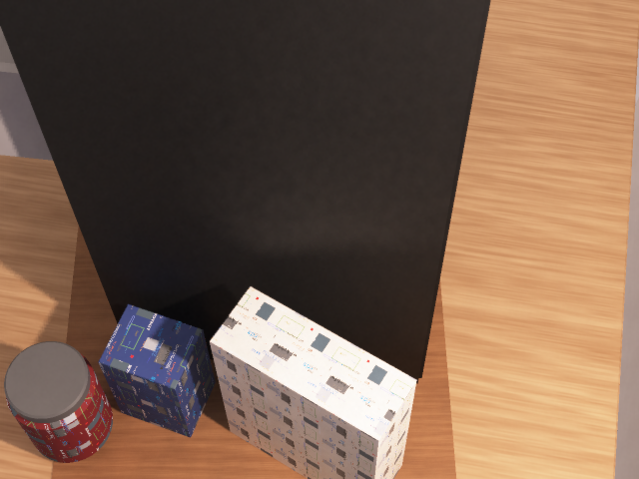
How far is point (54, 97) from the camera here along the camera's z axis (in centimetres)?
74.8

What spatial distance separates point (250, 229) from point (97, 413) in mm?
266

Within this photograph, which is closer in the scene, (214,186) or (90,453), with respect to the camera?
(214,186)

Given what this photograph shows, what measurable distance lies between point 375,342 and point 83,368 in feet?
0.87

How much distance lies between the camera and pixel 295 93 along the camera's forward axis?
0.71 m

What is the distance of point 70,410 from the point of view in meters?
0.97

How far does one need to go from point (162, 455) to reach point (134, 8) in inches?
20.98

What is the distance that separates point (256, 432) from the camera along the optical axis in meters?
1.02

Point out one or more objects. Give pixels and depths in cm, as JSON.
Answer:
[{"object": "box", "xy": [310, 393], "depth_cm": 86.5}]

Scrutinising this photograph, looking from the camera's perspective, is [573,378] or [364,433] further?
[573,378]

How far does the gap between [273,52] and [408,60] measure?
83 millimetres

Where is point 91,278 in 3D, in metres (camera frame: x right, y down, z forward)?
(-0.239, 0.041, 1.158)

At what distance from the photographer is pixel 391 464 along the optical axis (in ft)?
3.23

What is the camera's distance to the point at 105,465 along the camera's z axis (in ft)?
3.47

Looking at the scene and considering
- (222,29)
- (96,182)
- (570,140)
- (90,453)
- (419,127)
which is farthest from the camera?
(570,140)

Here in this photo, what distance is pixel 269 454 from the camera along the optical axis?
41.65 inches

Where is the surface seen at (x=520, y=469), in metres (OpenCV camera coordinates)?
(0.192, 0.219, 1.053)

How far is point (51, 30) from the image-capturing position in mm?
686
